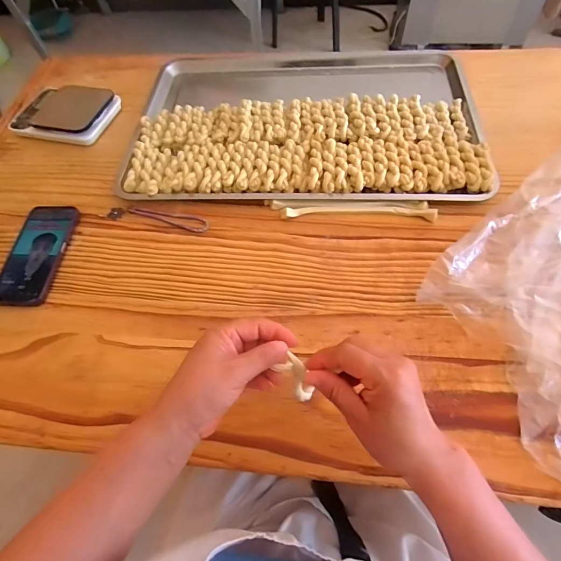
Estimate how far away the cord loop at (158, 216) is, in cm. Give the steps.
Endpoints: (109, 211), (208, 226)
Actual span ≈ 14.8 cm
Span in pixels = sqrt((208 - 109)^2 + (226 - 211)^2) = 100 px
Focal length ≈ 360 px
Distance = focal length * actual span / span in pixels = 360 * 14.8 / 100 = 53.3 cm
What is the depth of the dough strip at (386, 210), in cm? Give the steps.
Endpoints: (272, 209), (437, 212)
Actual span ≈ 23.4 cm
Span in pixels = sqrt((437 - 272)^2 + (212 - 209)^2) = 165 px
Distance = focal length * actual span / span in pixels = 360 * 23.4 / 165 = 51.1 cm
